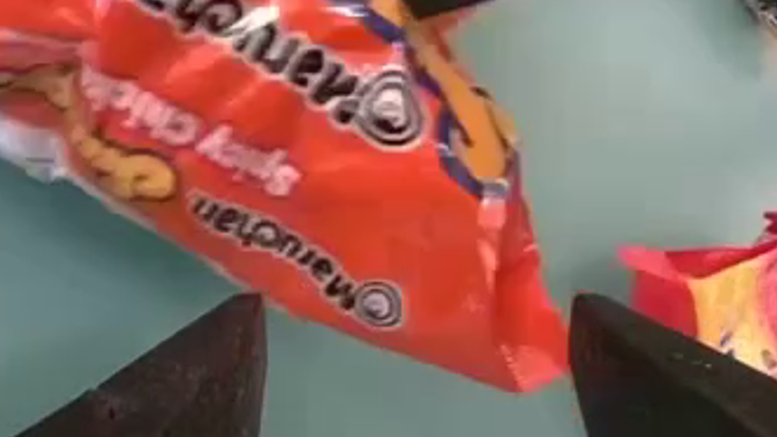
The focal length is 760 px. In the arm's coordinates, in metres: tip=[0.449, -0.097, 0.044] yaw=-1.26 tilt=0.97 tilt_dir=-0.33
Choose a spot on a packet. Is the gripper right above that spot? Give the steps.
Packet: at (519, 360)
Spot straight below the gripper: (421, 327)
Error right in the picture ≈ 0.017 m
Error up in the picture ≈ -0.003 m
Picture right, in the arm's axes = (cos(yaw), sin(yaw)) = (cos(-1.26), sin(-1.26)) = (0.306, -0.952)
Picture up, in the arm's axes = (-sin(yaw), cos(yaw)) = (0.952, 0.306)
Move = error right × picture right + error up × picture up = 0.017 × (0.306, -0.952) + (-0.003) × (0.952, 0.306) = (0.002, -0.017) m
New position = tip + move = (0.449, -0.097) + (0.002, -0.017) = (0.451, -0.114) m
Distance to move = √(0.002² + (-0.017)²) = 0.017 m
Lined up (within 0.02 m)? 0.017 < 0.02, so yes
